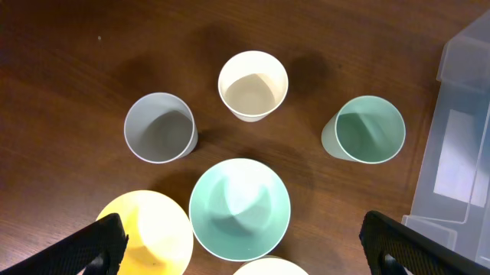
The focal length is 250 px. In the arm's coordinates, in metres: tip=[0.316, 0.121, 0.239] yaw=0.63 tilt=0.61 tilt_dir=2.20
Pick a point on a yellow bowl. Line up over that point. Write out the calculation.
Yellow bowl: pixel (154, 217)
Where the gripper would land: (244, 191)
Offset right in the picture ≈ -0.122 m
Offset up in the picture ≈ -0.036 m
Picture right, in the arm's axes = (cos(yaw), sin(yaw)) = (cos(0.63), sin(0.63)) = (0.808, 0.589)
Picture up, in the arm's axes = (-sin(yaw), cos(yaw)) = (-0.589, 0.808)
Move = offset right × picture right + offset up × picture up = -0.122 × (0.808, 0.589) + (-0.036) × (-0.589, 0.808) = (-0.077, -0.101) m
Target = tip + move = (0.316, 0.121) + (-0.077, -0.101) = (0.239, 0.020) m
Length of the move = √((-0.077)² + (-0.101)²) = 0.127 m
Lined up before moving (within 0.02 m)? 0.127 ≥ 0.02, so no
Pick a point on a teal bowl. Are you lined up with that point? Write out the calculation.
Teal bowl: pixel (240, 205)
Where the gripper would land: (244, 191)
Offset right in the picture ≈ -0.005 m
Offset up in the picture ≈ -0.019 m
Picture right, in the arm's axes = (cos(yaw), sin(yaw)) = (cos(0.63), sin(0.63)) = (0.808, 0.589)
Picture up, in the arm's axes = (-sin(yaw), cos(yaw)) = (-0.589, 0.808)
Move = offset right × picture right + offset up × picture up = -0.005 × (0.808, 0.589) + (-0.019) × (-0.589, 0.808) = (0.007, -0.018) m
Target = tip + move = (0.316, 0.121) + (0.007, -0.018) = (0.323, 0.103) m
Length of the move = √(0.007² + (-0.018)²) = 0.019 m
Lined up (within 0.02 m)? 0.019 < 0.02, so yes
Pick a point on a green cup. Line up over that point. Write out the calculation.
Green cup: pixel (363, 134)
Where the gripper would land: (244, 191)
Offset right in the picture ≈ 0.164 m
Offset up in the picture ≈ 0.079 m
Picture right, in the arm's axes = (cos(yaw), sin(yaw)) = (cos(0.63), sin(0.63)) = (0.808, 0.589)
Picture up, in the arm's axes = (-sin(yaw), cos(yaw)) = (-0.589, 0.808)
Move = offset right × picture right + offset up × picture up = 0.164 × (0.808, 0.589) + 0.079 × (-0.589, 0.808) = (0.086, 0.160) m
Target = tip + move = (0.316, 0.121) + (0.086, 0.160) = (0.402, 0.281) m
Length of the move = √(0.086² + 0.160²) = 0.182 m
Lined up before moving (within 0.02 m)? 0.182 ≥ 0.02, so no
